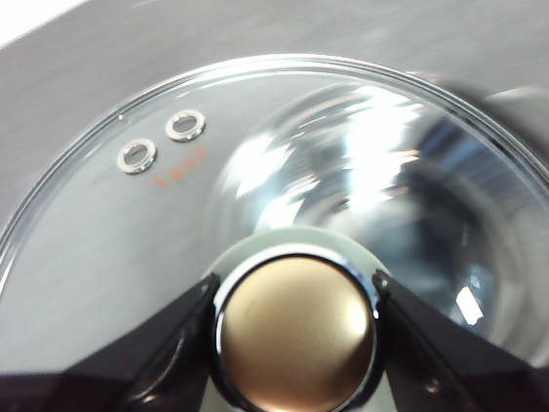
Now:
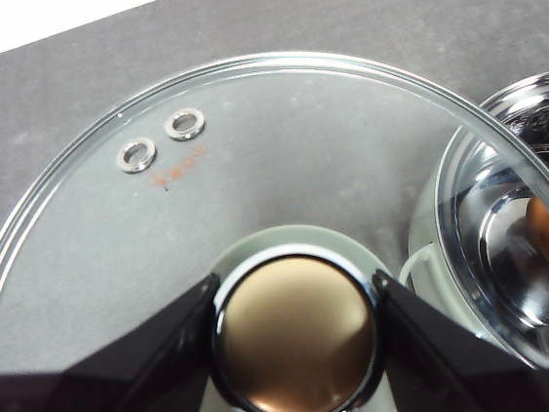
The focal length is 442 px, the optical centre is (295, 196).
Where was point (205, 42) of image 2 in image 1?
[7, 120]
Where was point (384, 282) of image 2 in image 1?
on the gripper
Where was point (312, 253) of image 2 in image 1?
moved
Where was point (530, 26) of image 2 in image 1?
[331, 34]
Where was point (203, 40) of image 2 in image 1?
[5, 118]
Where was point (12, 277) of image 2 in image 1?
moved
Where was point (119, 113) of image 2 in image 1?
moved
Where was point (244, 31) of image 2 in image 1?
[48, 98]
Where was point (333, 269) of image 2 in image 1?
moved
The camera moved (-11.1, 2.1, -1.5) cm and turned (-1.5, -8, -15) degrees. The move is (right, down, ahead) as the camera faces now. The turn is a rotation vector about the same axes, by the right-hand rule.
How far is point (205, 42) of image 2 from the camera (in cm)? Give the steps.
Same point in image 1: (7, 120)
Lens distortion: small
With the camera's turn undone = (7, 120) rotated by (1.5, 8, 15) degrees = (114, 54)
Parallax in x = 114 - 205 = -91 px
Pixels from centre = 114 - 295 = -181 px
Depth = (focal length × move right - pixels from centre × move ahead) / parallax = (442 × (-11.1) - (-181) × (-1.5)) / (-91) = (-4906.2 - 271.5) / (-91) = -5177.7 / (-91) = 56.9 cm
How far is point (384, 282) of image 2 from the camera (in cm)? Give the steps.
Same point in image 1: it moves with the camera, so can't triangulate
Estimated depth ≈ 11.9 cm
